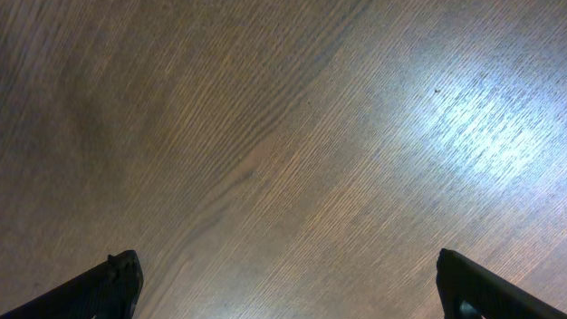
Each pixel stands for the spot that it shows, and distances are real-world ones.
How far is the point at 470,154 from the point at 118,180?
11.60 inches

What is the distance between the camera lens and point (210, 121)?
229 millimetres

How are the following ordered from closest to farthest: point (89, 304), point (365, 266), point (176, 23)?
point (89, 304)
point (176, 23)
point (365, 266)

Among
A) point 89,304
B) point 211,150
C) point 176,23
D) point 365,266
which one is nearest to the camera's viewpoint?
point 89,304

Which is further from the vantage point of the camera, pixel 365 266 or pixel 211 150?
pixel 365 266

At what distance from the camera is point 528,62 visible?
0.738 ft

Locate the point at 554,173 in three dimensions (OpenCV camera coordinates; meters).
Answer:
(0.238, 0.012, 0.256)

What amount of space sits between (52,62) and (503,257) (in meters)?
0.420

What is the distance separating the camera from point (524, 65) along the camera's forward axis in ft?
0.740

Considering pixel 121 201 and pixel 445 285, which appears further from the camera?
pixel 121 201

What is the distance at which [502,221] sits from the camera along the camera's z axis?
26.9 cm

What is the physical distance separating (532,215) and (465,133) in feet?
0.364

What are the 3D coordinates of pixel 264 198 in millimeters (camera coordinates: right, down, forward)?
(-17, 33, 251)

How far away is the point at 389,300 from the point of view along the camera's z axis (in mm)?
292

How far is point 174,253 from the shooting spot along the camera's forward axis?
0.264m

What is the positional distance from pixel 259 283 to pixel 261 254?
33 mm

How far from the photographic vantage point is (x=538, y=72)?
22.8cm

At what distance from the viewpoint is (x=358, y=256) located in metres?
0.274

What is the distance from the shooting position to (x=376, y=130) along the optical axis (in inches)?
9.31

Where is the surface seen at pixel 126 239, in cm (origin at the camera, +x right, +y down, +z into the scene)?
(-13.9, 7.1, 25.8)

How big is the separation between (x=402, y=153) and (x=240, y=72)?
14.6 centimetres

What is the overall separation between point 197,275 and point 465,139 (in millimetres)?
264

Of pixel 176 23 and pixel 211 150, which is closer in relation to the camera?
pixel 176 23
